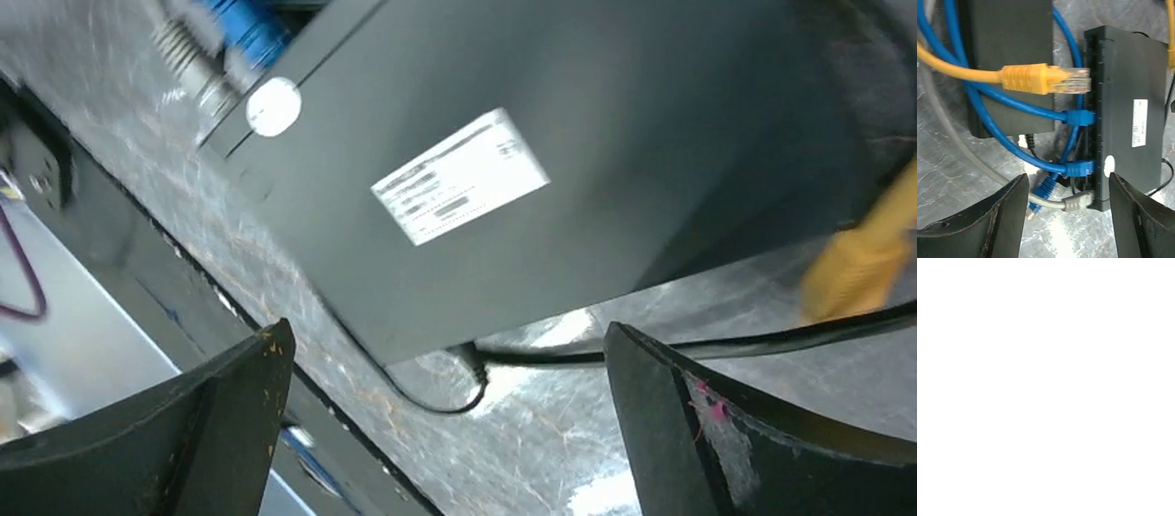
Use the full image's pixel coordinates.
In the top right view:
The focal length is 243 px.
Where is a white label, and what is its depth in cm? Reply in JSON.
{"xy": [1139, 122], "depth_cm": 23.9}
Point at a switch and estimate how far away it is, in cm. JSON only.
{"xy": [1129, 93], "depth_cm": 22.2}
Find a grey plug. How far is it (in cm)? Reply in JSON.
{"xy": [1077, 201], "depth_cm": 20.8}
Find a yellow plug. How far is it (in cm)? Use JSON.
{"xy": [1055, 80], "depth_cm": 11.7}
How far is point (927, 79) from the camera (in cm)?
14.5
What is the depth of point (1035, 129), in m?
0.18
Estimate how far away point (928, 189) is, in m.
0.18
